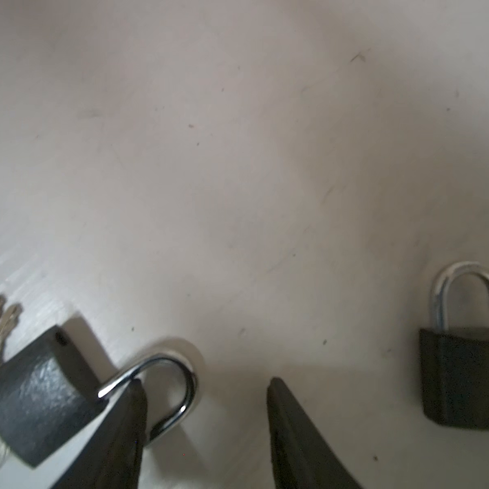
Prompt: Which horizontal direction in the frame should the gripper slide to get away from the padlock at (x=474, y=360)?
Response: Left.

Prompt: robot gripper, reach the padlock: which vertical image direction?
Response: Up.

